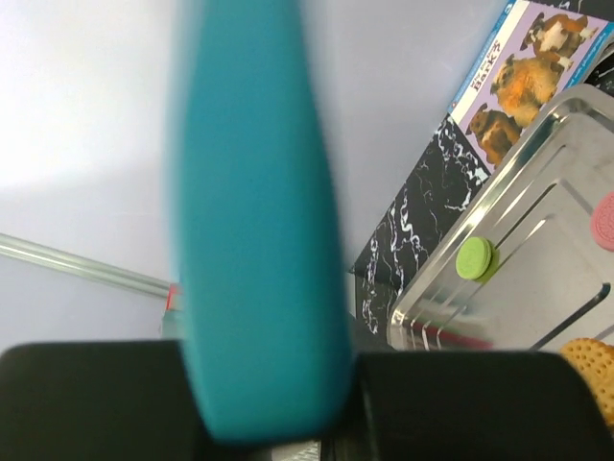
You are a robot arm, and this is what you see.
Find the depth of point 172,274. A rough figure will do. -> 82 cm
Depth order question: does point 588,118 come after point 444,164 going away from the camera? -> no
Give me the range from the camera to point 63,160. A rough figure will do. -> 64 cm
